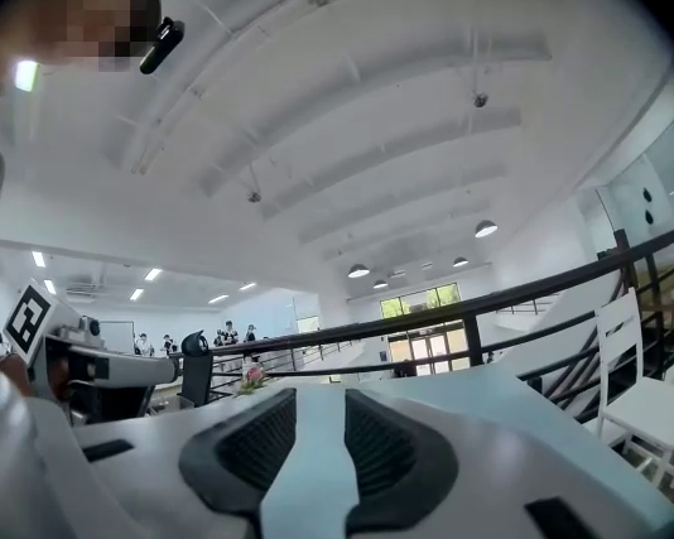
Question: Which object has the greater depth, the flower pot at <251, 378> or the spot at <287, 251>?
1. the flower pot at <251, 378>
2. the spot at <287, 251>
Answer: 2

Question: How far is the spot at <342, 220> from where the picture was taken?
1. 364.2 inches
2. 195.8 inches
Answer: 2

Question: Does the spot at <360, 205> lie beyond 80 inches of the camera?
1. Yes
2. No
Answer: 1

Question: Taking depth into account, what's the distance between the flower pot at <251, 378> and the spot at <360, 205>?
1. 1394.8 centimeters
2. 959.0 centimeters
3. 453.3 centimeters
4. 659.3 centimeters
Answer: 3

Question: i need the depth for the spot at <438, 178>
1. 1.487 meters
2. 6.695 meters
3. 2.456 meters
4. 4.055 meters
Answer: 4

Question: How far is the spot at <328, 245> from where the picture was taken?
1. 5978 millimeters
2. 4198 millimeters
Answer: 1

